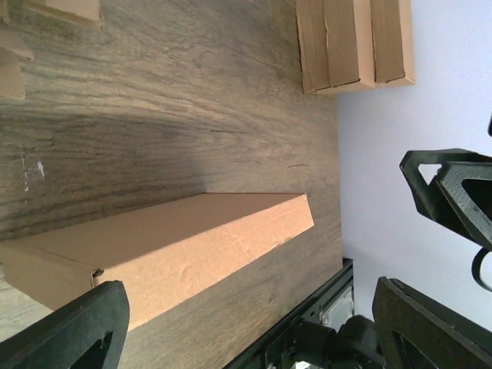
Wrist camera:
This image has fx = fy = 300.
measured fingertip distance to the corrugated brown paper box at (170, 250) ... 2.9 in
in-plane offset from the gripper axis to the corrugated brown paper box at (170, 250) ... 1.6 in left, 0.9 in down
